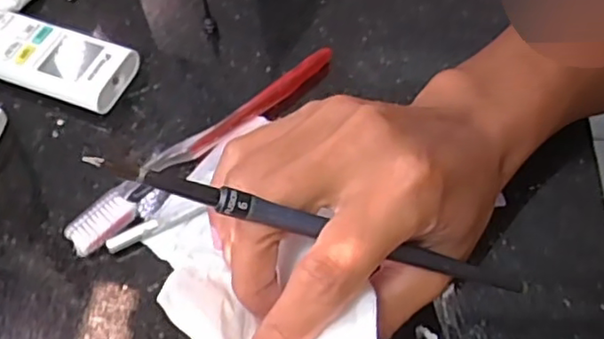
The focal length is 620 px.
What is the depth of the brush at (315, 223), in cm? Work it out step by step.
Opposite edges: (82, 159), (524, 287)
Physical size across the line of sight ≈ 15.6 cm
Apparent size = √((524 − 82)² + (287 − 159)²) = 460 px
Depth = focal length × physical size / apparent size = 620 × 15.6 / 460 = 21.0 cm
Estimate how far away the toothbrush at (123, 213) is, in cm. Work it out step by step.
Opposite edges: (73, 245), (330, 49)
Physical size across the line of sight ≈ 18.9 cm
Apparent size = √((330 − 73)² + (245 − 49)²) = 323 px
Depth = focal length × physical size / apparent size = 620 × 18.9 / 323 = 36.3 cm
